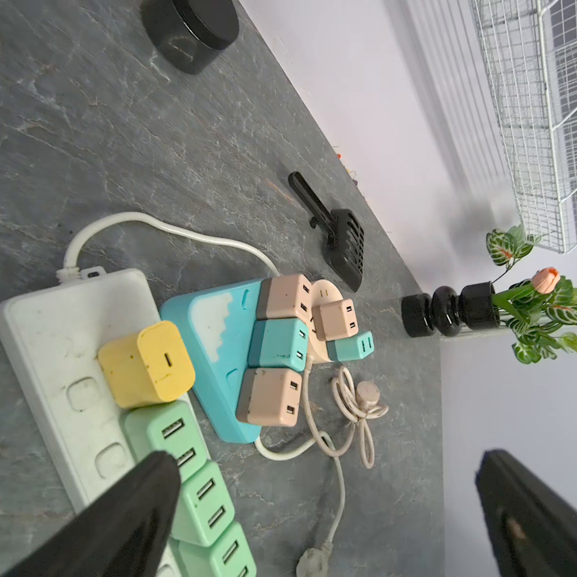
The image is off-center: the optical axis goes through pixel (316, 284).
Input: Can you work out the 3D position of the white power strip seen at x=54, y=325 relative to the camera? Please use x right, y down, z forward and give the numbers in cm.
Output: (-15.2, 2.2, 18.3)
Input: from the fingertips to the yellow plug, what's the x, y, z offset in cm? axes are x right, y down, z forward.
Output: (-9.6, -0.9, 8.2)
